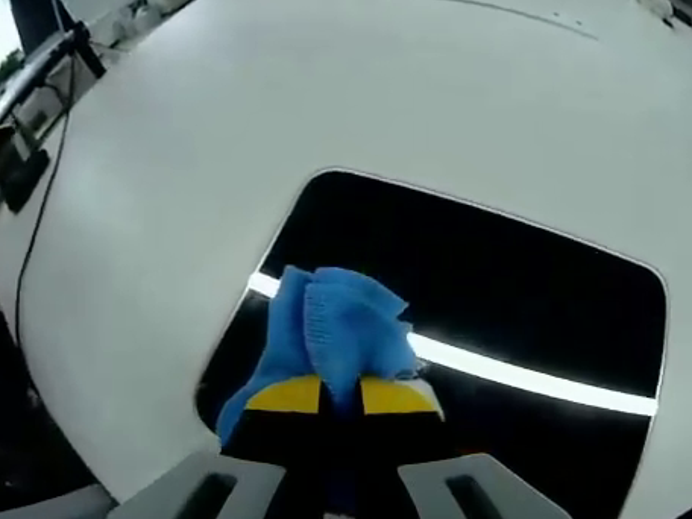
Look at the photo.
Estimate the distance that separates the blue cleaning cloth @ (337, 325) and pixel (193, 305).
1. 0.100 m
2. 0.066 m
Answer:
1
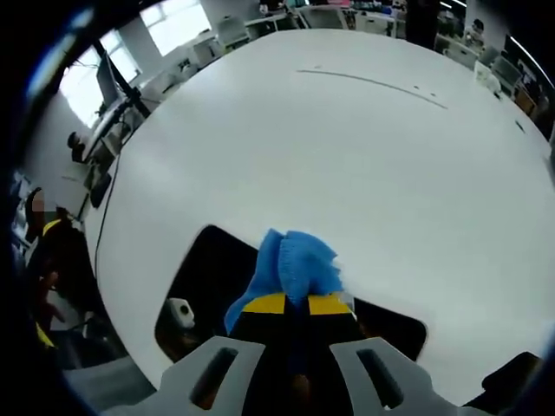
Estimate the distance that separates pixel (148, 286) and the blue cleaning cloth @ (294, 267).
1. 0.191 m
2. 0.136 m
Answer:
1
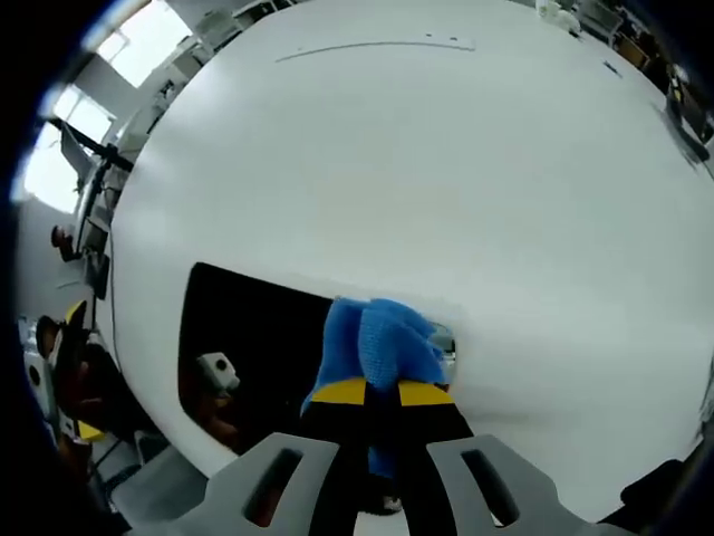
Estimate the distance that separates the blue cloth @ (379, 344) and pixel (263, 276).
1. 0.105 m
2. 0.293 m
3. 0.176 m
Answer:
1
